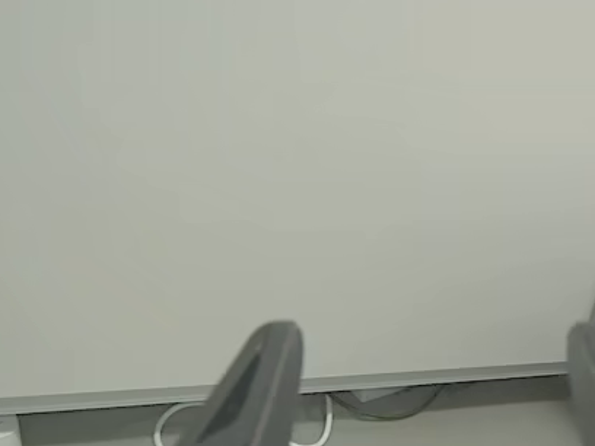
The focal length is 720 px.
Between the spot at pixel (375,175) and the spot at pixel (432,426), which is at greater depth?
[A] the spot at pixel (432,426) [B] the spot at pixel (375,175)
[A]
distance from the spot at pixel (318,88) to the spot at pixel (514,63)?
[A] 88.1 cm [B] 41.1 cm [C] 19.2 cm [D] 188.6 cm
[C]
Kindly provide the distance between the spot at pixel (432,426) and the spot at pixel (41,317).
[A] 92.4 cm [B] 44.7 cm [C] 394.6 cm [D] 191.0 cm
[B]
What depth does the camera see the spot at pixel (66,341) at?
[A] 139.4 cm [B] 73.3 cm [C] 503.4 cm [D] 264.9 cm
[B]
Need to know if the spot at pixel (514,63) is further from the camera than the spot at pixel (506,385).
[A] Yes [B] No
[B]
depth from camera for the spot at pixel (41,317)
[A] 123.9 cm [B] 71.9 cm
[B]
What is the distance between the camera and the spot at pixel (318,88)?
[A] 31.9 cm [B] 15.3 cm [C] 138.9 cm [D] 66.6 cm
[D]
